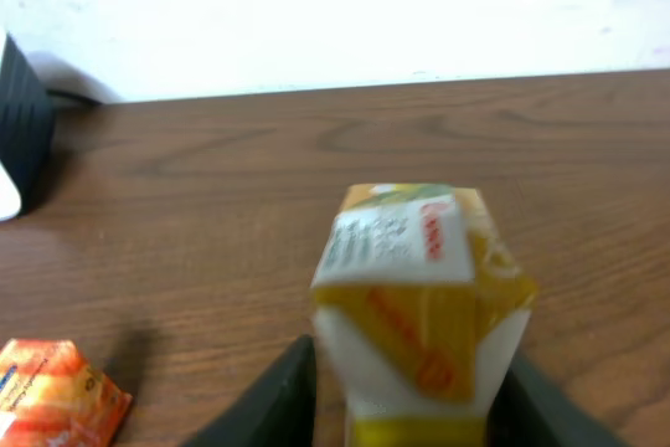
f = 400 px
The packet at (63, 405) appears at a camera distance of 14.2 centimetres.
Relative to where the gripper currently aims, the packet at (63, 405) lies 11.7 centimetres left and 4.8 centimetres down.
